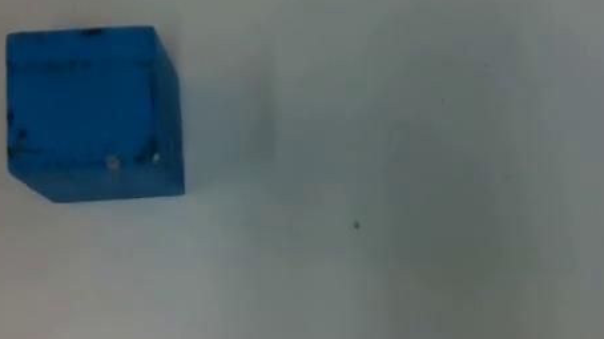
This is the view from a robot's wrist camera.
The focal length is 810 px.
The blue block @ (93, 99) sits 0.28 meters from the camera.
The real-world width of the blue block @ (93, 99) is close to 0.06 meters.
